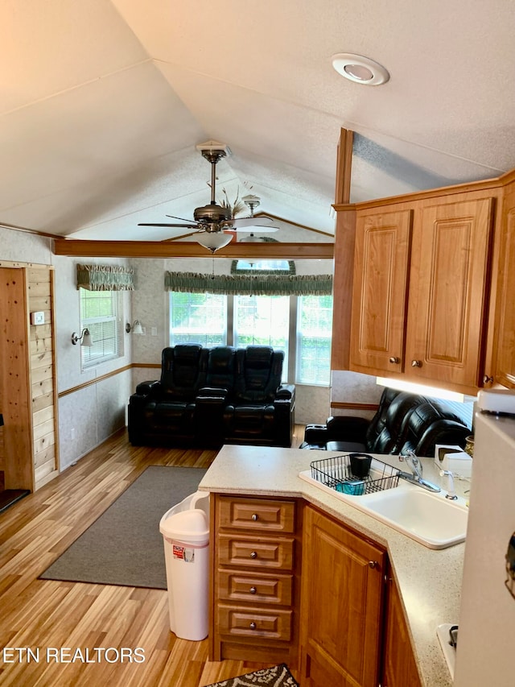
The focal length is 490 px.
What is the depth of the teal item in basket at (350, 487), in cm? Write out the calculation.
Endpoints: (335, 487), (365, 487)
Real span ≈ 14.3 cm
Span in pixels = 365 - 335 = 30 px
Depth = focal length · real span / span in pixels = 490 · 14.3 / 30 = 233.6 cm
